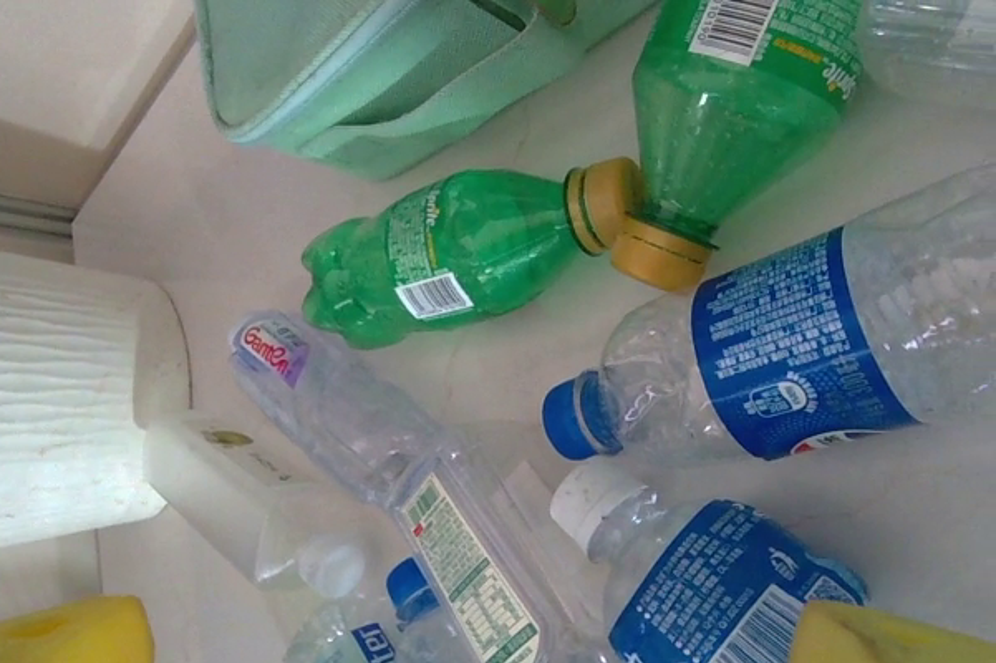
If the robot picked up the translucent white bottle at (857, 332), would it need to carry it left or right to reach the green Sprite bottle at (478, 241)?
left
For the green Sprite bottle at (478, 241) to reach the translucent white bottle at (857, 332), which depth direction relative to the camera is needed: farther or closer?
closer
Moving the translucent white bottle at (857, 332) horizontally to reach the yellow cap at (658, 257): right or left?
left
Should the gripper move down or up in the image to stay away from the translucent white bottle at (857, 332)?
down
